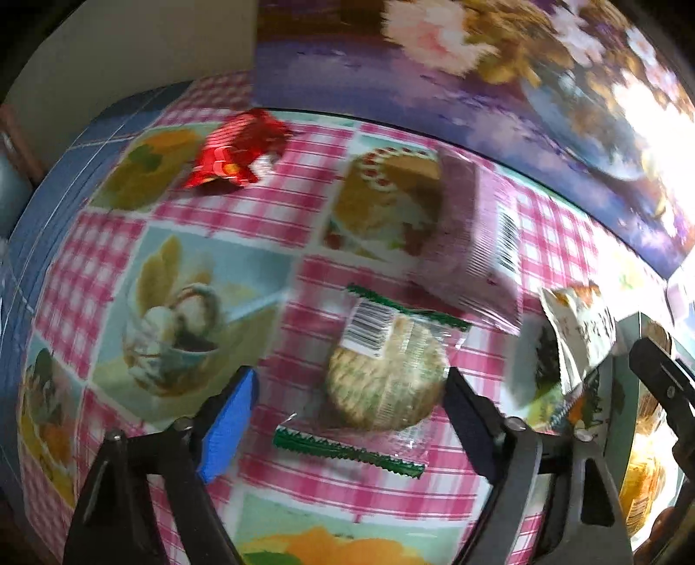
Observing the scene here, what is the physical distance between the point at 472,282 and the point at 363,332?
0.182 feet

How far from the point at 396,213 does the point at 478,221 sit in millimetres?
57

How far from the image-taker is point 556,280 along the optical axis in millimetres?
147

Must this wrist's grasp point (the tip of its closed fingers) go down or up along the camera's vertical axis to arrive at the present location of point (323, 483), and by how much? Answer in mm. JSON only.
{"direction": "down", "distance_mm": 51}

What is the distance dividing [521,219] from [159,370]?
0.843 ft

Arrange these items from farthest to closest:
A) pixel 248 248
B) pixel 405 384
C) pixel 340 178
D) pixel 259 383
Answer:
1. pixel 340 178
2. pixel 248 248
3. pixel 259 383
4. pixel 405 384

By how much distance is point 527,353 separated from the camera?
128 millimetres

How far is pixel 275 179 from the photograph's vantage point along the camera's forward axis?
163 millimetres

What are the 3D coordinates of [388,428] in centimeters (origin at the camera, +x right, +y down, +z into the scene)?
(1.5, 4.7, 8.8)

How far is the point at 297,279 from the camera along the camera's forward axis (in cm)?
13.6

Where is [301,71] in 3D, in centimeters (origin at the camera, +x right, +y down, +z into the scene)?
(-3.8, -19.3, 16.3)

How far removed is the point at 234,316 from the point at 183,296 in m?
0.035

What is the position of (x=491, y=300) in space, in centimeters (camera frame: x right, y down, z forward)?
(6.9, 0.1, 11.4)

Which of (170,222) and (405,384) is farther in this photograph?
(170,222)

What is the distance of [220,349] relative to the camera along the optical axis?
0.122 metres

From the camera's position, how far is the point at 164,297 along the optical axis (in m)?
0.129

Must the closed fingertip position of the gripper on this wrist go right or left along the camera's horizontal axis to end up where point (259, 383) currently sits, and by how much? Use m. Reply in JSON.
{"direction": "left", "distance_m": 0.041}

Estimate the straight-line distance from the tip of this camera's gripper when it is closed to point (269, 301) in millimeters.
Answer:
51

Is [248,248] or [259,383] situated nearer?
[259,383]

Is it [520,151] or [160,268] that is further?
[520,151]

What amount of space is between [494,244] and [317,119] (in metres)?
0.178

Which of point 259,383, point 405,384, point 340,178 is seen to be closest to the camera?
point 405,384

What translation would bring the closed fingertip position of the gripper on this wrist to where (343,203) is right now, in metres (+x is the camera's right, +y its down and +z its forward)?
(-0.002, -0.093, 0.025)

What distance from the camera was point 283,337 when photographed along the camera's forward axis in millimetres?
126

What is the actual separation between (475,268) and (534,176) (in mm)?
167

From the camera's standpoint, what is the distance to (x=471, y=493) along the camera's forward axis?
100 mm

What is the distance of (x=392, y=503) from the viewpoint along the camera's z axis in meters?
0.099
